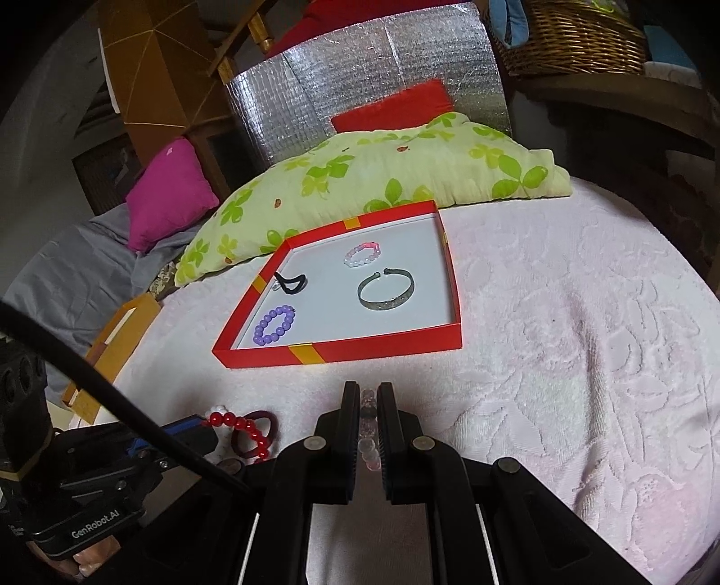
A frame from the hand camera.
distance camera to the spot at (336, 100) (metres) = 0.77
sensor-to-spot at (235, 316) distance (metres) = 0.33
camera proximity the spot at (204, 252) vs the spot at (314, 518) = spot at (314, 518)
the spot at (501, 447) observed depth (metres) = 0.15
the spot at (281, 215) camera range (metres) = 0.48
the spot at (281, 215) ↔ the spot at (314, 518) distance (metres) = 0.48
camera depth of the spot at (564, 185) (metres) = 0.35
